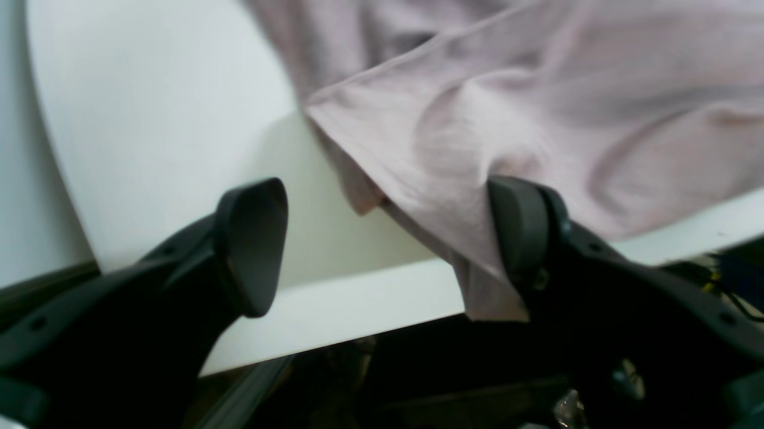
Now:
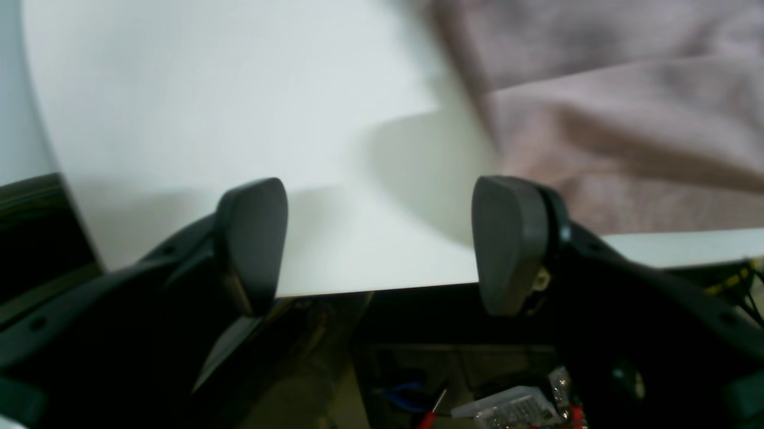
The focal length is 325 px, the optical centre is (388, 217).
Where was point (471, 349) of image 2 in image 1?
[476, 394]
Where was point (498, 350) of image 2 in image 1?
[501, 391]
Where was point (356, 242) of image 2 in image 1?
[378, 288]
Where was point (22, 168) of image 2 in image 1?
[45, 259]
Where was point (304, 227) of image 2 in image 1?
[332, 281]
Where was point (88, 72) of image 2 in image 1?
[135, 170]
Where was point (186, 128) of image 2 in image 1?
hidden
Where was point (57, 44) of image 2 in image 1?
[108, 149]
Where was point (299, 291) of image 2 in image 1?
[328, 340]
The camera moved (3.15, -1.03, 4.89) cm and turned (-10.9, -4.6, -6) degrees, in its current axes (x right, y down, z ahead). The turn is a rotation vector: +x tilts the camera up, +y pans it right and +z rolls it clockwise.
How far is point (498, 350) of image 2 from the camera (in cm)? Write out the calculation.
Same point in image 1: (501, 391)
Lens distortion: small
With the camera's turn undone = (501, 391) rotated by (10.9, 4.6, 6) degrees = (506, 333)
Shift in y = 333 - 350 = -17 px
Pixels from centre = 333 - 217 = 116 px
Depth = (focal length * move down - pixels from centre * move ahead) / shift = (325 * (-1.03) - 116 * 4.89) / (-17) = (-334.75 - 567.24) / (-17) = -901.99 / (-17) = 53.1 cm
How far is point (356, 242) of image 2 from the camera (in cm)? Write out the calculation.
Same point in image 1: (378, 288)
Lens distortion: small
With the camera's turn undone = (378, 288) rotated by (10.9, 4.6, 6) degrees = (400, 225)
Shift in x = 400 - 356 = 44 px
Pixels from centre = 400 - 388 = 12 px
Depth = (focal length * move right - pixels from centre * move ahead) / shift = (325 * 3.15 - 12 * 4.89) / 44 = (1023.75 - 58.68) / 44 = 965.07 / 44 = 21.9 cm
